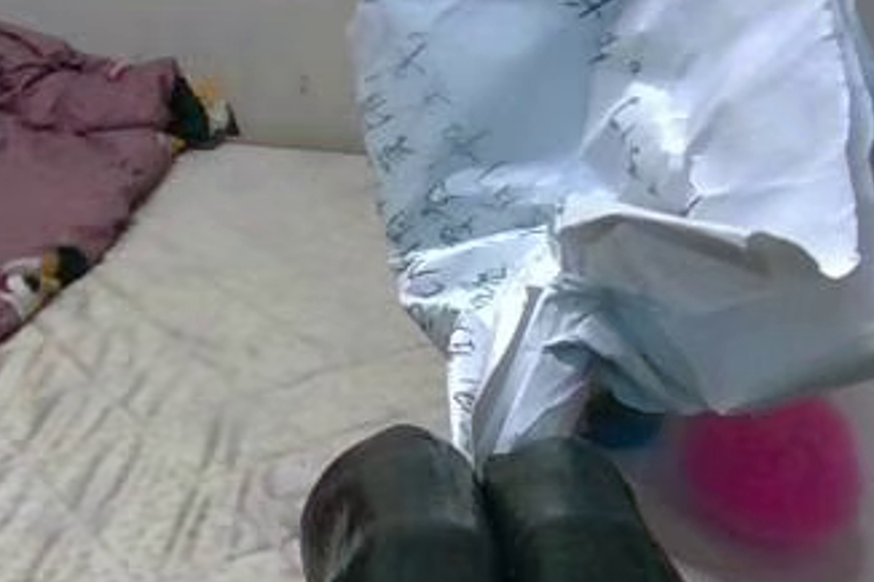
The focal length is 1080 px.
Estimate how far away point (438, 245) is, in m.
0.142
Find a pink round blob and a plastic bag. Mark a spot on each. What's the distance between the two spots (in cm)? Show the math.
Pink round blob: at (770, 478), depth ≈ 12.2 cm
Plastic bag: at (650, 156), depth ≈ 12.4 cm
Offset in the image plane ≈ 3.9 cm
Depth offset = 12.4 - 12.2 = 0.2 cm
Straight-line distance = √(offset in the image plane² + depth offset²) = √(3.9² + 0.2²) = 3.9 cm
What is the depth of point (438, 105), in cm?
13.9
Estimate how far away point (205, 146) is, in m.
1.411
